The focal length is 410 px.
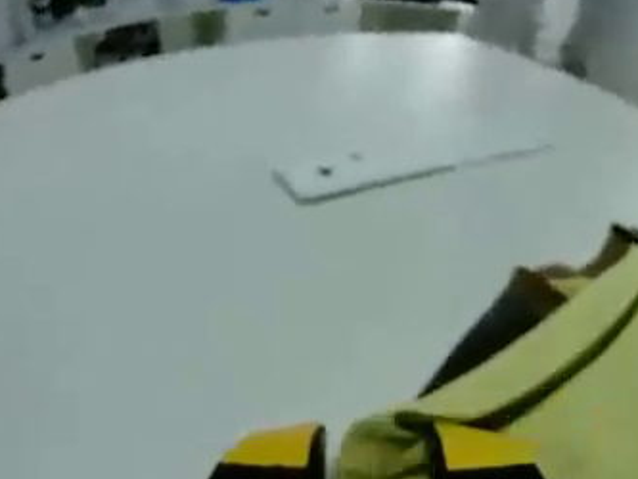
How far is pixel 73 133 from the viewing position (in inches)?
15.04

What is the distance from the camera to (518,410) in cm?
12.5

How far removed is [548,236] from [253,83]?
0.398m

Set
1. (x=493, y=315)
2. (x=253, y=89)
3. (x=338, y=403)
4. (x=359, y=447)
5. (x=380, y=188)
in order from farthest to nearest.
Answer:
(x=253, y=89) > (x=380, y=188) > (x=493, y=315) > (x=338, y=403) > (x=359, y=447)

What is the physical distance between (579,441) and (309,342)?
0.118m

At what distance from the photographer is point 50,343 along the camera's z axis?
164 millimetres

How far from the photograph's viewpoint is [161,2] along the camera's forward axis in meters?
1.759

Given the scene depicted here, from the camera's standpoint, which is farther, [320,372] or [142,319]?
[142,319]

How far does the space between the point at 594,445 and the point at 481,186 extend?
0.688ft

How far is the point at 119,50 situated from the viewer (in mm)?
3826

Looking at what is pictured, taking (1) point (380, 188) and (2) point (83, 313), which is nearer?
(2) point (83, 313)

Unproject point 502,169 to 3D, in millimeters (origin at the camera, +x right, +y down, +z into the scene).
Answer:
(150, -59, 308)

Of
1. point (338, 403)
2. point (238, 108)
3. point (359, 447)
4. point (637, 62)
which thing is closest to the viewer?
point (359, 447)

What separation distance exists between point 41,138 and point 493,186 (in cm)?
47.4

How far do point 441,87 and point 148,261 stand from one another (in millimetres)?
439

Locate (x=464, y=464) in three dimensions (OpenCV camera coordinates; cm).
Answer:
(3.2, 5.2, 7.9)

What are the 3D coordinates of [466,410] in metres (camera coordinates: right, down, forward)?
(0.047, 0.056, 0.118)

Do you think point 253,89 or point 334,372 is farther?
point 253,89

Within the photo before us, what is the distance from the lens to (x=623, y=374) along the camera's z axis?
0.139 metres

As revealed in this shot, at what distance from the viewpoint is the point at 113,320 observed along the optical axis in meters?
0.179

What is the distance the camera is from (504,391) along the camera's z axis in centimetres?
12.5

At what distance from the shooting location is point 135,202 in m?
0.264

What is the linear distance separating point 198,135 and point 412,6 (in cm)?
239.5
